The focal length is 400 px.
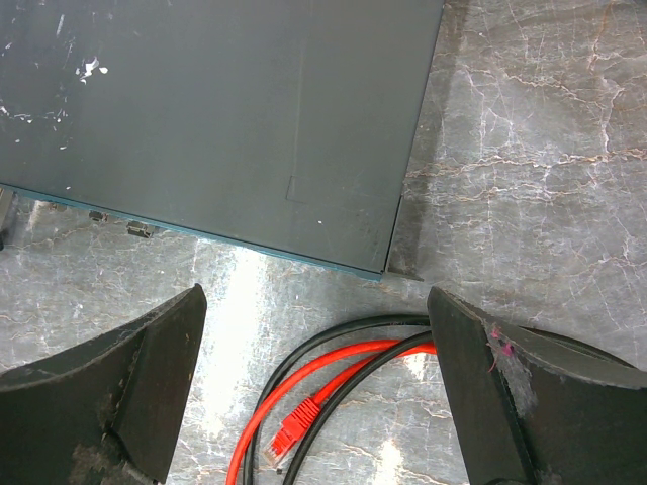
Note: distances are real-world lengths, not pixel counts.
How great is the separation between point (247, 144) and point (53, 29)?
14.4 centimetres

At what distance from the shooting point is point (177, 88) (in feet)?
0.731

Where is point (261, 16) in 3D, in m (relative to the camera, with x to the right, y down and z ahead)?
(-0.034, -0.127, 0.219)

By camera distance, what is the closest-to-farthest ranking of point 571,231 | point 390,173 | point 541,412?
point 541,412 → point 390,173 → point 571,231

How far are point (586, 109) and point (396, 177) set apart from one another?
0.431 ft

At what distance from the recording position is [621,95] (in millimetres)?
231

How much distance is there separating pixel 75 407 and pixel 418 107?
19.2 centimetres

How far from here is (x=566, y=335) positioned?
22.8cm

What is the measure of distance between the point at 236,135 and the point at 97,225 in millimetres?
131

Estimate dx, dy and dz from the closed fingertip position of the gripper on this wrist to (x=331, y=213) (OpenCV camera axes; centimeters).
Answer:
(0.7, -3.6, 5.7)

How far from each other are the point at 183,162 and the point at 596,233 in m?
0.241

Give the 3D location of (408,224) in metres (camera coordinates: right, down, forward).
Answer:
(0.054, -0.011, 0.243)

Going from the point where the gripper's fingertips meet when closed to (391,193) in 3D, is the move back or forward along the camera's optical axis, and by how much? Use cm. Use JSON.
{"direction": "forward", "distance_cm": 5.4}

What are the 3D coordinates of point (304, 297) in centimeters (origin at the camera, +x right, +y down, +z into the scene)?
(-1.1, 3.4, 25.0)

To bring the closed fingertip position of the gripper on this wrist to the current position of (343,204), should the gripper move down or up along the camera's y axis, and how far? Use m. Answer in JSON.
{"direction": "up", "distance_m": 0.041}

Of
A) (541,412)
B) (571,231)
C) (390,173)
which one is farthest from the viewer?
(571,231)

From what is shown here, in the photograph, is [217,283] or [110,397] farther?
[217,283]

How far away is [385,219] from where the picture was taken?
0.203m

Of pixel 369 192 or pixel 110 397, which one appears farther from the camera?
pixel 369 192

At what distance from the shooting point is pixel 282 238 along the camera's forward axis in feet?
0.688

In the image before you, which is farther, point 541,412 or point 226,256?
point 226,256

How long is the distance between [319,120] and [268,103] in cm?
3.0

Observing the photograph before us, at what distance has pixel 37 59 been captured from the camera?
0.775 ft

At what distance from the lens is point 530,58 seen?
0.784ft

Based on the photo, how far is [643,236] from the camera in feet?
0.739

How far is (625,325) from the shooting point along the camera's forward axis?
0.735 feet

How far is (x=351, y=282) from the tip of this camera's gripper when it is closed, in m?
0.100
